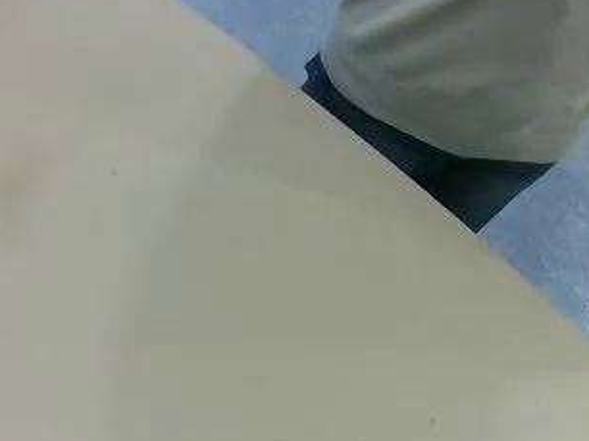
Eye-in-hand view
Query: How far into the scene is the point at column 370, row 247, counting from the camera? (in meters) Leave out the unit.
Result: 0.586
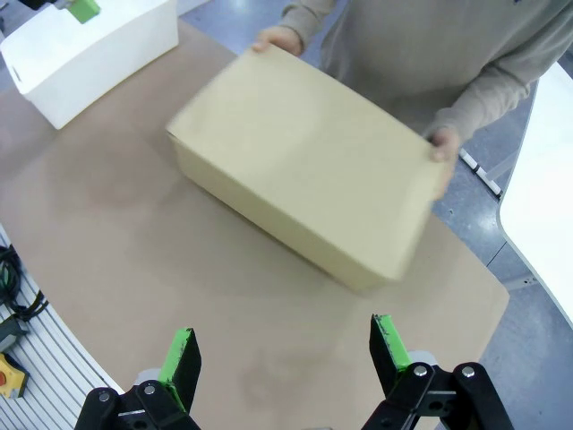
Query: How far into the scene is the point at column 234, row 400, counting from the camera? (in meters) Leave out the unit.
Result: 0.447
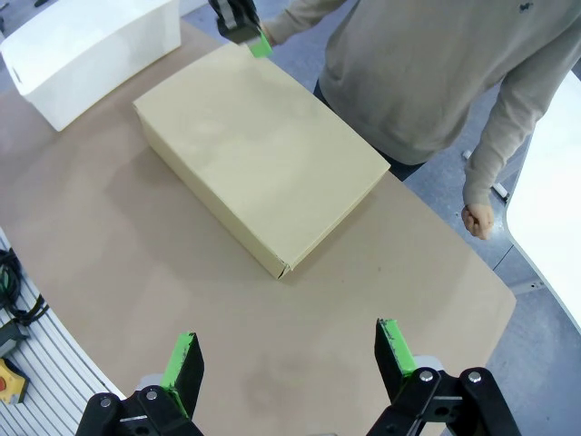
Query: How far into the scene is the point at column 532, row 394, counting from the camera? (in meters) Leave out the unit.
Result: 1.334
